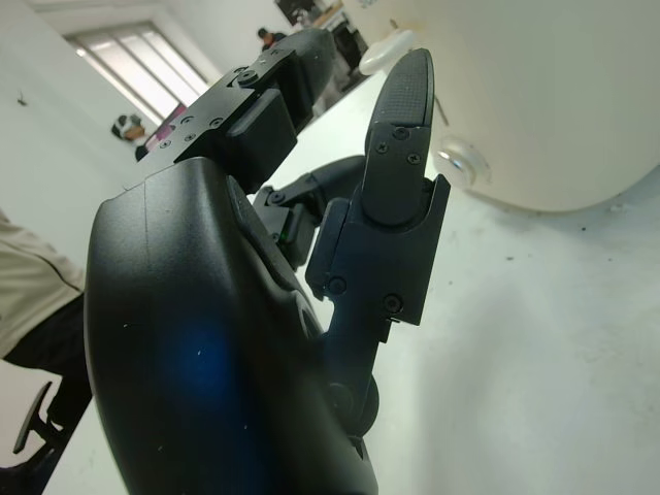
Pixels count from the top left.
Q: Compute the depth of point column 631, row 411 in camera coordinates. Reply in plain English.
A: Point column 631, row 411 has a depth from the camera of 3.4 in.
Q: Depth to point column 401, row 416, please. Reply in plain English.
A: The distance between the lens and point column 401, row 416 is 5.1 in.
Q: Tell me the distance between the camera and point column 475, row 155. Reply in plain English.
A: The distance between the lens and point column 475, row 155 is 5.4 in.
Q: Which one is closer to the lens, point column 629, row 134 or point column 538, row 223, in this image? Reply in plain English.
A: Depth-wise, of point column 629, row 134 and point column 538, row 223, the nearer is point column 629, row 134.
Q: What's the range from the camera to point column 474, row 158? Reply in plain English.
A: The camera is separated from point column 474, row 158 by 5.4 in.
Q: How far does point column 401, row 416 sit from point column 630, row 196? Reply in plain English.
A: In the real scene, point column 630, row 196 and point column 401, row 416 are separated by 5.2 in, point to point.
Q: What's the z-distance of point column 630, row 196 from the camera? Reply in plain English.
A: From where the picture was taken, point column 630, row 196 is about 4.9 in away.
Q: Calculate the distance from point column 475, row 155 to point column 631, row 411. Reply in plain English.
A: The real-world distance between point column 475, row 155 and point column 631, row 411 is approximately 4.1 in.
